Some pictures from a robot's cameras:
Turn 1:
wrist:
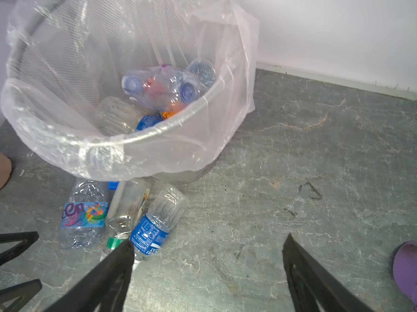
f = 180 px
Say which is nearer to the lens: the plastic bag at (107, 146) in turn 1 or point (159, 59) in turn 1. the plastic bag at (107, 146) in turn 1
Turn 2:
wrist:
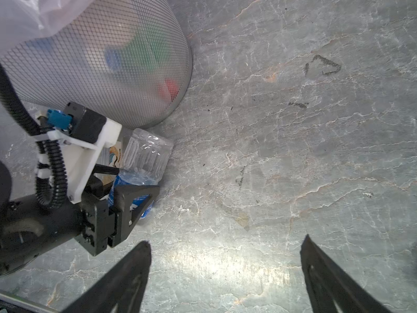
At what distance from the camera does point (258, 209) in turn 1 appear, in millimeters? ~387 millimetres
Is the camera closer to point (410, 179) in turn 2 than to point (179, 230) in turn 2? yep
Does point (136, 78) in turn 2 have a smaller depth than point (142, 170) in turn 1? nope
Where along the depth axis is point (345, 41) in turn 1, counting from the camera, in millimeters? ~413 millimetres
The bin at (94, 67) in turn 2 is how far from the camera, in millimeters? ~196 millimetres
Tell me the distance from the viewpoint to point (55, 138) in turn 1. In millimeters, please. ~152 millimetres
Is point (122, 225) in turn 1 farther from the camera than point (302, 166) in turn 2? yep
